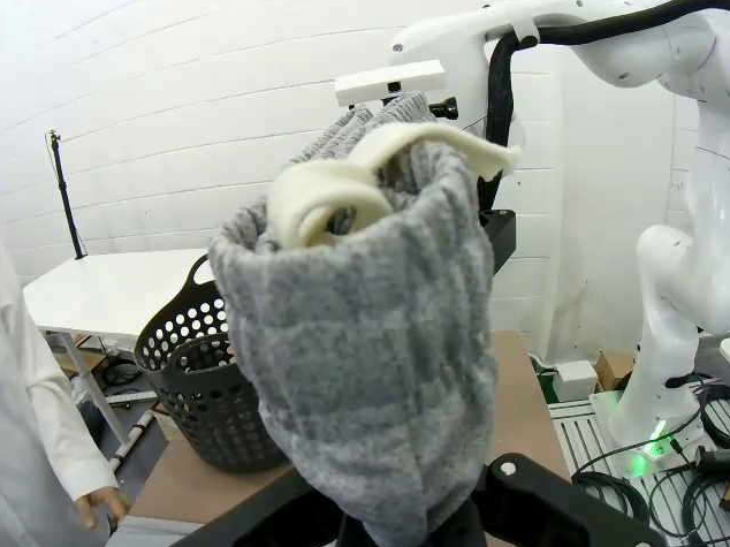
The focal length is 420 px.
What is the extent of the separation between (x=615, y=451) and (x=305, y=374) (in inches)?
29.18

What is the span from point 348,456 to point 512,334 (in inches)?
30.24

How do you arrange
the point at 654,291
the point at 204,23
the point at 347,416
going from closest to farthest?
the point at 347,416 < the point at 654,291 < the point at 204,23

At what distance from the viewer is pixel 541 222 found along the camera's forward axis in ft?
5.078

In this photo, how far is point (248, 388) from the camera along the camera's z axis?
44.4 cm

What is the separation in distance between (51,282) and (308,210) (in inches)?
65.47

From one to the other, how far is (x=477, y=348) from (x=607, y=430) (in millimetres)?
781

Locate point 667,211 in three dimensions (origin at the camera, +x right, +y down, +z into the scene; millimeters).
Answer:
(1278, -268, 1420)

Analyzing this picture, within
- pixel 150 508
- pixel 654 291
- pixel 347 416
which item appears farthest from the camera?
pixel 654 291

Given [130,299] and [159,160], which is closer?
[130,299]

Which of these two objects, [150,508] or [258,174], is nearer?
[150,508]

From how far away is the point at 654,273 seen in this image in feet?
1.776

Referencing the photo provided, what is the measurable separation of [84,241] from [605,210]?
7.975 feet

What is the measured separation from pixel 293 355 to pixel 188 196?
180.9 centimetres

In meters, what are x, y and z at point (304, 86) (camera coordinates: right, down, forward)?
(-0.233, -0.721, 1.489)

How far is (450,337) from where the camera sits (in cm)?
6.9

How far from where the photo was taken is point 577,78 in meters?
1.278

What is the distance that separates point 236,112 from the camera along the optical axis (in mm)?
1532

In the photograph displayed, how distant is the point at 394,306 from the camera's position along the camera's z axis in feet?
0.199

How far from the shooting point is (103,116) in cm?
154.5

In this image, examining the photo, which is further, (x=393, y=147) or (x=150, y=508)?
(x=150, y=508)

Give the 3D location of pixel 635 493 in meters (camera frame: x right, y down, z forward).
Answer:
(0.451, 0.365, 0.519)

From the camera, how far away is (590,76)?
1265mm
